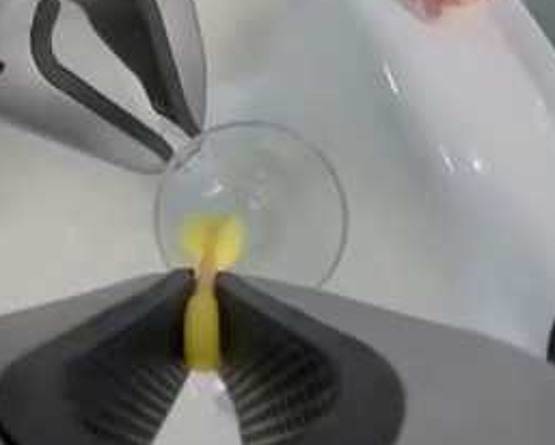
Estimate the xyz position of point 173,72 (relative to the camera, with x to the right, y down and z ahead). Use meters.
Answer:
(-0.041, -0.060, 0.116)

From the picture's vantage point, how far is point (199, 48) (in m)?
0.117

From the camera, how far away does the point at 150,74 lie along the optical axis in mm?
124

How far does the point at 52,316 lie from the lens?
2.71 inches

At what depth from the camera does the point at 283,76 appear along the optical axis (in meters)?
0.150

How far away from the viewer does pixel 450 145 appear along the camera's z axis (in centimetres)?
14.3

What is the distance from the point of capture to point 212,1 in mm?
142

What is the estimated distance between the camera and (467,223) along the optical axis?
0.142m

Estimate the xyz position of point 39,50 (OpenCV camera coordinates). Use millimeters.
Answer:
(-80, -54, 79)

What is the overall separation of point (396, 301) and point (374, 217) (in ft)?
0.121

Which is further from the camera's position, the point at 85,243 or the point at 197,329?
the point at 85,243

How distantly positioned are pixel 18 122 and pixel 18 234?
67mm

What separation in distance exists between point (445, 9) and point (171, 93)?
0.141m

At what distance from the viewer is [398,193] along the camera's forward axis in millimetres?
146

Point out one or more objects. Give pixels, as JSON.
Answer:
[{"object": "brush", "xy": [206, 253]}]

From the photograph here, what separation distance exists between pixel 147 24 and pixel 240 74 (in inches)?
2.34

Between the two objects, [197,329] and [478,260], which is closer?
[197,329]
